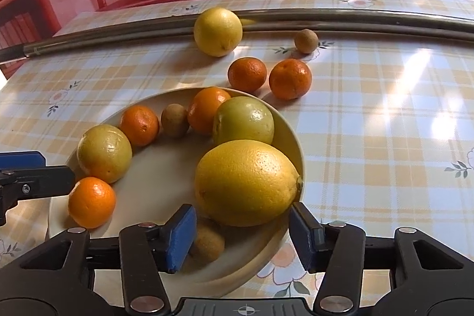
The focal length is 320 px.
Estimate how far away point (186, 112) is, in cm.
27.4
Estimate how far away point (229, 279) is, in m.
0.171
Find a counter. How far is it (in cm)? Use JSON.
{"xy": [429, 135], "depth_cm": 23.7}
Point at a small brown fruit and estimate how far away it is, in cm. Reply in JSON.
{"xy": [207, 244], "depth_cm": 18.5}
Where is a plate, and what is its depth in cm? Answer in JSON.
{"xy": [288, 133], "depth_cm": 23.0}
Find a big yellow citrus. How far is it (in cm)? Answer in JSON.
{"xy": [246, 182], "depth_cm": 17.5}
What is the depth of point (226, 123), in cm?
22.5
